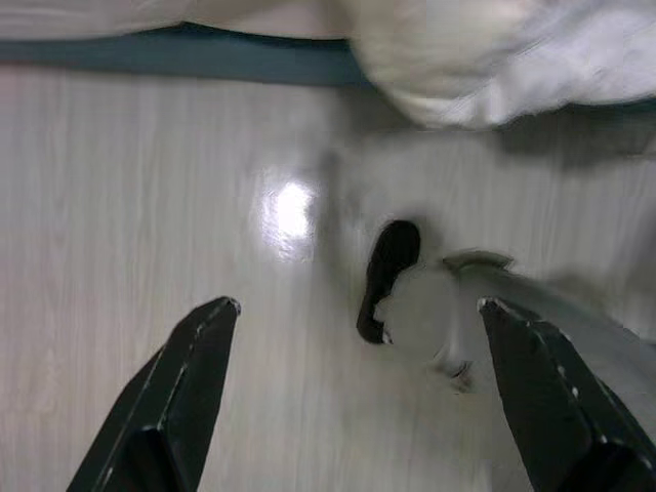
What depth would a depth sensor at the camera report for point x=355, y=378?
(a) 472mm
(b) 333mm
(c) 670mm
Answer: c
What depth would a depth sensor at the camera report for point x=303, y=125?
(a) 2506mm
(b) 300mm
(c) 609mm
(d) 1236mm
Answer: c
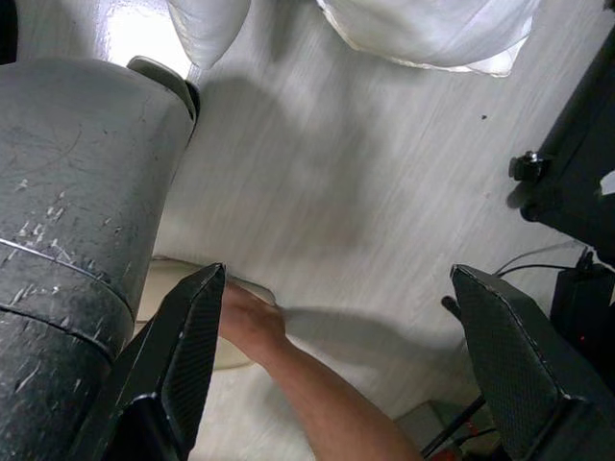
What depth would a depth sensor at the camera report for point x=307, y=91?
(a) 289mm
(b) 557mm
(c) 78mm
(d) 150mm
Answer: b
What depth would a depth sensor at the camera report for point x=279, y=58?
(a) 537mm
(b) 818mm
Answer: a
